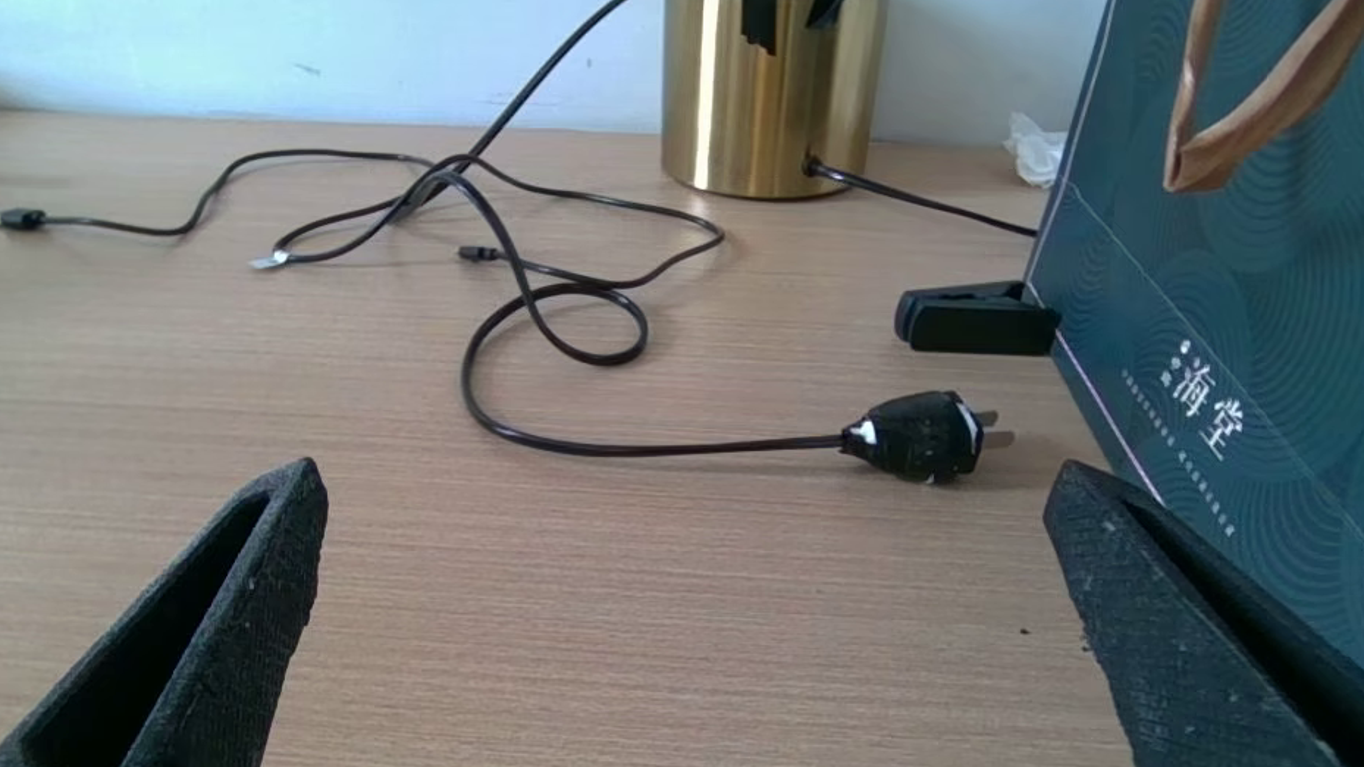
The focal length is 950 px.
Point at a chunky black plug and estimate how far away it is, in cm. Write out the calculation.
Position in the image: (919, 437)
Opposite edges: (927, 393), (927, 482)
Size in the image = 482 − 393 = 89 px
True size ≈ 2.9 cm
Distance from the camera = focal length × true size / size in the image = 950 × 2.9 / 89 = 31.0 cm
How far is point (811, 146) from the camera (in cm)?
48.3
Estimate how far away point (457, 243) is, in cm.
45.9
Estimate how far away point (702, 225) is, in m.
0.476
